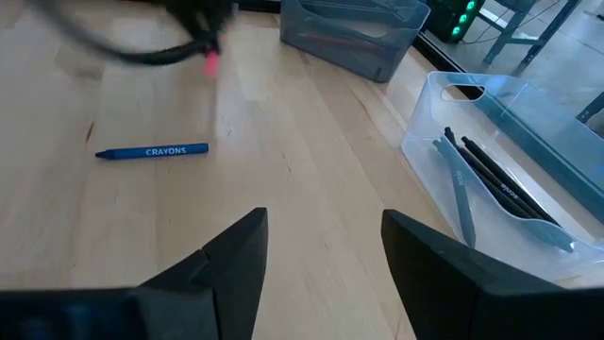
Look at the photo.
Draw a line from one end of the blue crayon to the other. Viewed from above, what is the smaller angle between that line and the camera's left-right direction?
Around 18 deg

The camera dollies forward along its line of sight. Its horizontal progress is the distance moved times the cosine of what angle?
Around 45 deg

